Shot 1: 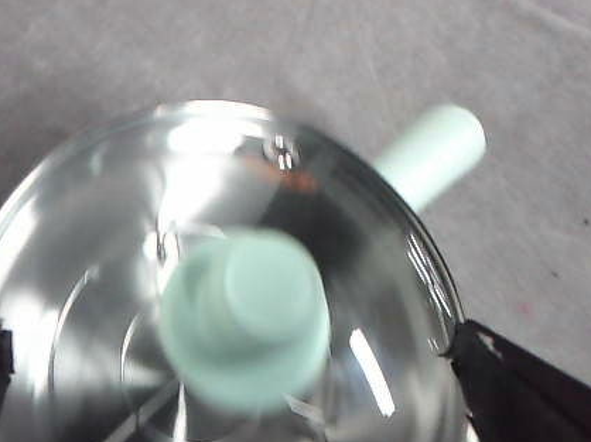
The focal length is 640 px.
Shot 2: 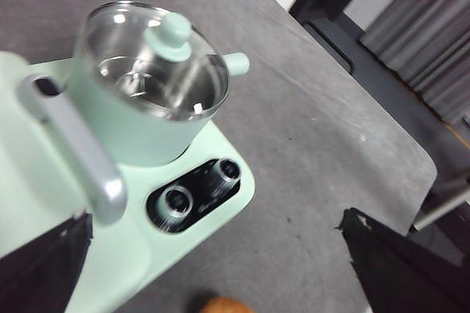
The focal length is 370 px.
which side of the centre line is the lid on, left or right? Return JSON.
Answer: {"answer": "left"}
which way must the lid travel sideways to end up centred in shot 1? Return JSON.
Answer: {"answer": "right"}
